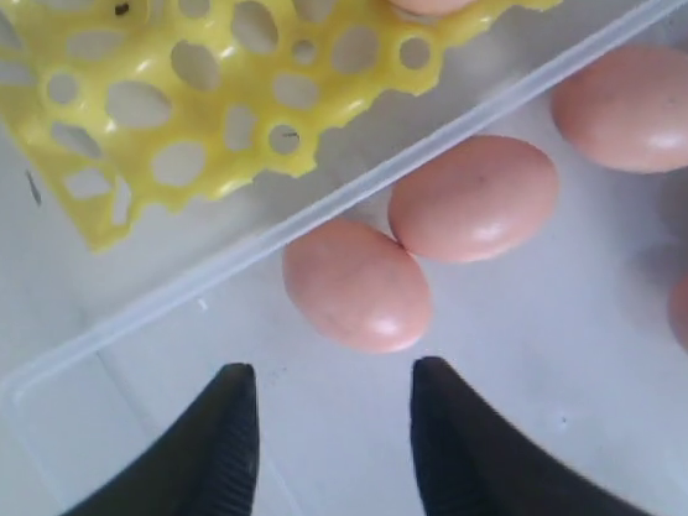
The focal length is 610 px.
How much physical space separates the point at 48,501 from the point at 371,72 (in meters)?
0.22

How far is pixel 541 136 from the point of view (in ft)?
0.79

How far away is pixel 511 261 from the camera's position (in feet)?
0.82

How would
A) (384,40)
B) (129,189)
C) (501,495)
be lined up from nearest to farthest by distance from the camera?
(501,495) < (384,40) < (129,189)

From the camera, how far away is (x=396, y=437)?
0.26 meters

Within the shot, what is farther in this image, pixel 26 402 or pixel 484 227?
pixel 26 402

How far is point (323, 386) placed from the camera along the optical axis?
0.26m

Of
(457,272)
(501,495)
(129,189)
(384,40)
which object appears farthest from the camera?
(457,272)

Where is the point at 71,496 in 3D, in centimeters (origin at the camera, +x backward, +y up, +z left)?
(-25.8, -10.0, 11.4)

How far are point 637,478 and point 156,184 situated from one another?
0.763 feet

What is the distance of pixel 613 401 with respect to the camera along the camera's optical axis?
0.865 feet

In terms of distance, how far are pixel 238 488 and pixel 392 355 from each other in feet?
0.52

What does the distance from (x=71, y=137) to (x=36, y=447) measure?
131 millimetres

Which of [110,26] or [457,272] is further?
[457,272]

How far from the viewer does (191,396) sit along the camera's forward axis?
25.3 cm

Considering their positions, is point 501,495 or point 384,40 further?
point 384,40

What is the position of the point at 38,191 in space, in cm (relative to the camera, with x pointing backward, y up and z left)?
(-23.7, 2.6, 12.0)

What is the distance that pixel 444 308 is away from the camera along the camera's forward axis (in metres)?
0.25

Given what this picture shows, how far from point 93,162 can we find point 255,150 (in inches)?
2.51

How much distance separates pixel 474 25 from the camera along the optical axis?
0.19m

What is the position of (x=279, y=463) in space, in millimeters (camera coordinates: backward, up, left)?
(-259, -86, 27)

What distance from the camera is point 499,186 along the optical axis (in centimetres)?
20.1

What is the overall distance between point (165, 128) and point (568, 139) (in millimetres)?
142
